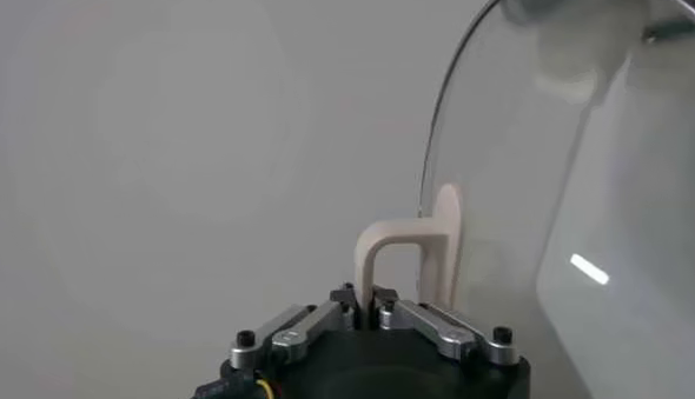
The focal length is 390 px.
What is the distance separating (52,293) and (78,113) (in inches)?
14.71

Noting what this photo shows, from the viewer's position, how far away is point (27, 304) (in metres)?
0.741

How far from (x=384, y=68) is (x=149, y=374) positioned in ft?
2.470

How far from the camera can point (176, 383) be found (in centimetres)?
78.9

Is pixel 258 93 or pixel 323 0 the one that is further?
pixel 258 93

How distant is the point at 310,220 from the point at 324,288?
0.138 meters

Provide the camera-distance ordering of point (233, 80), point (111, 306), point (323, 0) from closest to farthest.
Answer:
point (323, 0), point (233, 80), point (111, 306)

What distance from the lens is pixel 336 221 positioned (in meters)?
0.649

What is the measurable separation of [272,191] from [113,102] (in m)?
0.275

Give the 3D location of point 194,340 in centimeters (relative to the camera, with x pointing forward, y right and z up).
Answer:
(74.6, -29.9, -27.6)

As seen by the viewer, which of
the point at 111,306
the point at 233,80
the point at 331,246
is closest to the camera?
the point at 233,80

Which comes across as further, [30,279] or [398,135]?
[30,279]

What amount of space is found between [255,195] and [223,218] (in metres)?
0.071

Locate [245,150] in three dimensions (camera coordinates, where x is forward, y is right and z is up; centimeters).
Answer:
(60.3, -16.0, 7.7)

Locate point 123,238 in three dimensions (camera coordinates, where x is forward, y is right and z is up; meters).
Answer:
(0.669, -0.394, -0.068)

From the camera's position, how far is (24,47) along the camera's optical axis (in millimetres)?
558

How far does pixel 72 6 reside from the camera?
53.6 centimetres

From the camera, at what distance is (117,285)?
0.707m

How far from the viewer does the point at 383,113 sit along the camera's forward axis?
576 mm

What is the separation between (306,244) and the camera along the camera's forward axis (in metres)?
0.667

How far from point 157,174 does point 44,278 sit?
1.103 ft

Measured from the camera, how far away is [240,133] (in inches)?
23.35

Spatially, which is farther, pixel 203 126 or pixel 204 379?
pixel 204 379
